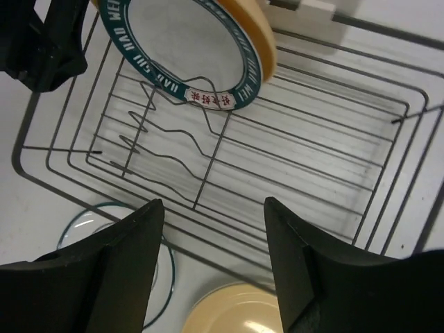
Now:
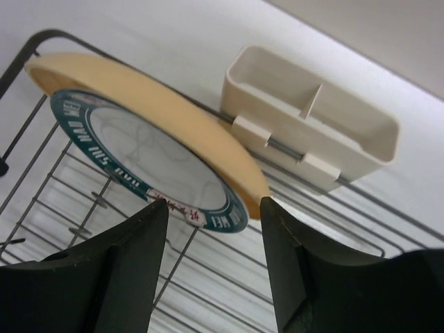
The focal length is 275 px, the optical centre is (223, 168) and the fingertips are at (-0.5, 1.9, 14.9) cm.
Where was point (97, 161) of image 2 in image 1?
[142, 70]
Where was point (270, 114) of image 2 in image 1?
out of view
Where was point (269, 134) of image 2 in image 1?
out of view
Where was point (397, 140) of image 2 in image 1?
out of view
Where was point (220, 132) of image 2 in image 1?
out of view
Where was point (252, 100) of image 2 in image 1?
out of view
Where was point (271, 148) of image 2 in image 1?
[273, 6]
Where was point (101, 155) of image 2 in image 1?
[144, 62]
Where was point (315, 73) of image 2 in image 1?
out of view
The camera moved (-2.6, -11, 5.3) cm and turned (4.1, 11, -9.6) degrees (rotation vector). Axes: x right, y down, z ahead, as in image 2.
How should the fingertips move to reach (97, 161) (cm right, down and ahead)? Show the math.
Same point in image 1: (142, 70)
Lens distortion: small
With the camera's turn undone = (142, 70) rotated by (-4.1, -11, 9.6) degrees = (101, 68)
Parallax in y = 68 − 161 = -93 px
Pixels from centre = 68 − 168 = -100 px
Depth = (focal length × move down − pixels from centre × move ahead) / parallax = (275 × (-11) − (-100) × 5.3) / (-93) = (-3025 − (-530)) / (-93) = -2495 / (-93) = 26.8 cm
Right of the camera = (x − centre x) × depth / focal length = (97 − 223) × 26.8 / 275 = -12.3 cm
Down from the camera = (y − centre y) × depth / focal length = (161 − 168) × 26.8 / 275 = -0.7 cm
Offset = (right, down, depth) − fingertips = (-12.3, -0.7, 26.8) − (-0.5, 1.9, 14.9) = (-11.8, -2.6, 11.9) cm
Would the fingertips close on that exact spot? no
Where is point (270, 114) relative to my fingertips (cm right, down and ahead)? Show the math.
Same point in image 1: out of view, so can't triangulate
Estimated depth ≈ 19.0 cm
Right of the camera = (x − centre x) × depth / focal length = (270 − 223) × 19.0 / 275 = 3.2 cm
Down from the camera = (y − centre y) × depth / focal length = (114 − 168) × 19.0 / 275 = -3.7 cm
Offset = (right, down, depth) − fingertips = (3.2, -3.7, 19.0) − (-0.5, 1.9, 14.9) = (3.7, -5.6, 4.1) cm
Would the fingertips close on that exact spot? no
